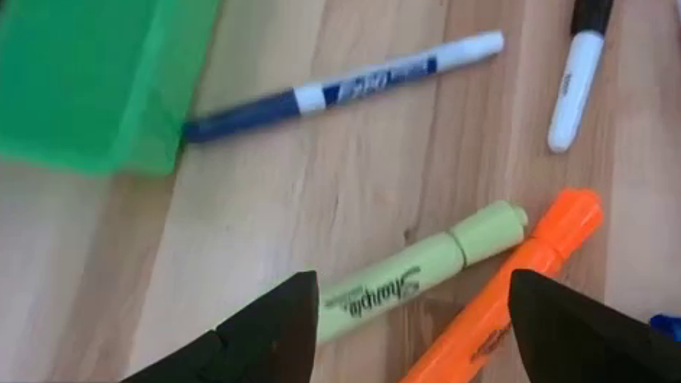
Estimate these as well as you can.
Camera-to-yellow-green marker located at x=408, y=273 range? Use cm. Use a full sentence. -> The yellow-green marker located at x=408, y=273 is at a depth of 16.4cm.
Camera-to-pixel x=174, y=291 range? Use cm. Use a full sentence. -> Pixel x=174, y=291 is at a depth of 18.3cm.
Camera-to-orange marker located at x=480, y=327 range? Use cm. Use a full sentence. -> The orange marker located at x=480, y=327 is at a depth of 15.8cm.
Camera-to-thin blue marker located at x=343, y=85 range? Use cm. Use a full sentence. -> The thin blue marker located at x=343, y=85 is at a depth of 19.0cm.
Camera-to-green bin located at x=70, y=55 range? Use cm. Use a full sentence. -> The green bin located at x=70, y=55 is at a depth of 21.0cm.
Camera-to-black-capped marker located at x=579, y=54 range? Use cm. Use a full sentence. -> The black-capped marker located at x=579, y=54 is at a depth of 18.8cm.
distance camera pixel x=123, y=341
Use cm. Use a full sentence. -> Pixel x=123, y=341 appears at a camera distance of 17.9cm.
